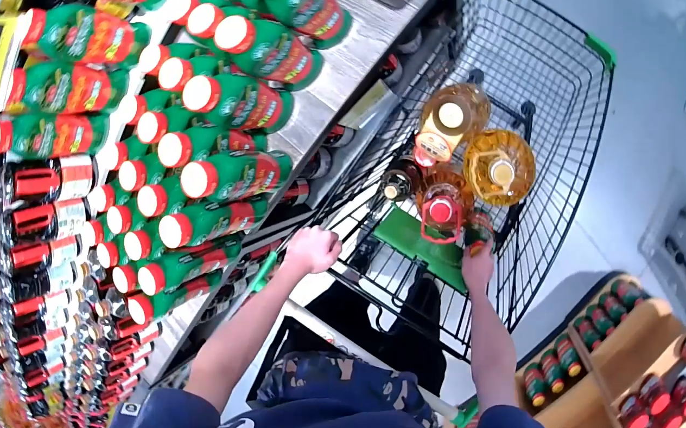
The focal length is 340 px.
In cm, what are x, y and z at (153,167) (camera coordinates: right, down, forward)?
(-33.2, -8.8, 52.0)

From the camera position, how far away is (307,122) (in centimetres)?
62.7

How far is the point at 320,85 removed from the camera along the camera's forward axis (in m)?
0.61

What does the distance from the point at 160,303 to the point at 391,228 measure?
54.1cm

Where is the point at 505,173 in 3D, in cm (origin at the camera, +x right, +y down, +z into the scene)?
(32.2, -8.2, 60.0)

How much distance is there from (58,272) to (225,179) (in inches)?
21.96

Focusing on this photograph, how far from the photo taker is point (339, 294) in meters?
0.95

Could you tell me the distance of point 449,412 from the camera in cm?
54.9

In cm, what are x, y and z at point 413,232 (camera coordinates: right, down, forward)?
(17.1, 4.3, 80.1)

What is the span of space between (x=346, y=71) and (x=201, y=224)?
38.0cm

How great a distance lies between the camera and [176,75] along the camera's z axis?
0.42m

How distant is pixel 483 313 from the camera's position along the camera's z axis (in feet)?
1.78

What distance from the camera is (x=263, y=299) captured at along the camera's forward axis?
1.639ft

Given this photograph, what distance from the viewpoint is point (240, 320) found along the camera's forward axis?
440 mm

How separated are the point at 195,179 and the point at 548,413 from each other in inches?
60.02

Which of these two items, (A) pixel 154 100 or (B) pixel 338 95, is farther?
(B) pixel 338 95

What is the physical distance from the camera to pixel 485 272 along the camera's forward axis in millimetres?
689

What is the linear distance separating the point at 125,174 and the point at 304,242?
1.147 ft

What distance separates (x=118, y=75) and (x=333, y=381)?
653mm
